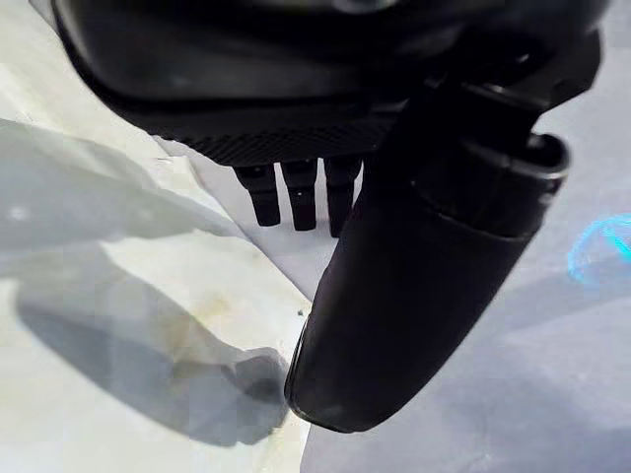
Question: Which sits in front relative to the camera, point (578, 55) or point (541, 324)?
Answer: Point (578, 55)

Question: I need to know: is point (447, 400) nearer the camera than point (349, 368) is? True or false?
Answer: False

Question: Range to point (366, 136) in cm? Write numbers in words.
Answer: Seven centimetres

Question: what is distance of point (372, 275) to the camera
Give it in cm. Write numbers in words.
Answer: Five centimetres

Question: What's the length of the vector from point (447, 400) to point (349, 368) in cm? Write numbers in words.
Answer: Nineteen centimetres

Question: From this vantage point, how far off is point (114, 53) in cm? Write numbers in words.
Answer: Five centimetres

